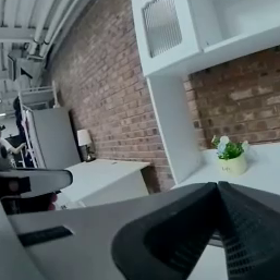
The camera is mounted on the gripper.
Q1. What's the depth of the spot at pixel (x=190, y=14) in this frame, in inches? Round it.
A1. 18 inches.

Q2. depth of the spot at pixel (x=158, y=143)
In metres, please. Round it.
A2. 1.26 metres.

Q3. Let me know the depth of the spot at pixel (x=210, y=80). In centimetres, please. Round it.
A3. 78 centimetres.

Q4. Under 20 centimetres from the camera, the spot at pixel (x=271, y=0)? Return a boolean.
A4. False

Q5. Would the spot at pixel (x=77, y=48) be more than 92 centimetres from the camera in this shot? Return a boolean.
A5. True

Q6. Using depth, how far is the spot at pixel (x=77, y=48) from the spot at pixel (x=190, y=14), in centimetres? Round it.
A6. 201 centimetres.

